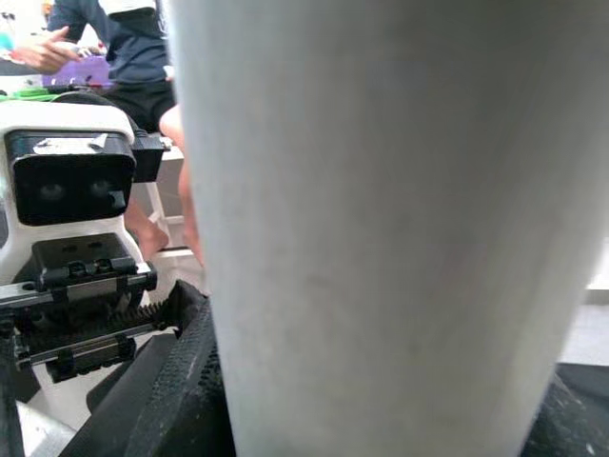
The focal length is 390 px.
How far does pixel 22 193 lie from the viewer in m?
0.14

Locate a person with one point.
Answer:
(105, 29)

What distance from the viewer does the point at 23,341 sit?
0.16 m

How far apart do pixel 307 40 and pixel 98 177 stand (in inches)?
5.86

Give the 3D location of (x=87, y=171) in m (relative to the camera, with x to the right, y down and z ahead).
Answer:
(-0.086, -0.021, 0.154)

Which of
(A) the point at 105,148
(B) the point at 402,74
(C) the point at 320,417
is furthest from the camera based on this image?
(A) the point at 105,148

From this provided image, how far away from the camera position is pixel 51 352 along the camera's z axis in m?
0.16

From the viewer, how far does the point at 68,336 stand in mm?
167

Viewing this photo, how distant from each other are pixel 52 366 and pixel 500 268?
0.609 feet

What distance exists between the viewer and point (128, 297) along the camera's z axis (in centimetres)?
17.7

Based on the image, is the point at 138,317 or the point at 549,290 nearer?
the point at 549,290

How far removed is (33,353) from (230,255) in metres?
0.16

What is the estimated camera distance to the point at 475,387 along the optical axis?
0.05m

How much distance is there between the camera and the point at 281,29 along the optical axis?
0.04m

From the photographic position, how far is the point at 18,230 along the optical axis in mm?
154

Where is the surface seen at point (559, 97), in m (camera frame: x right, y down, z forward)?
(0.026, -0.013, 0.039)

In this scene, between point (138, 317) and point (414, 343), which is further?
point (138, 317)

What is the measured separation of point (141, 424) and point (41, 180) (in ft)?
0.40
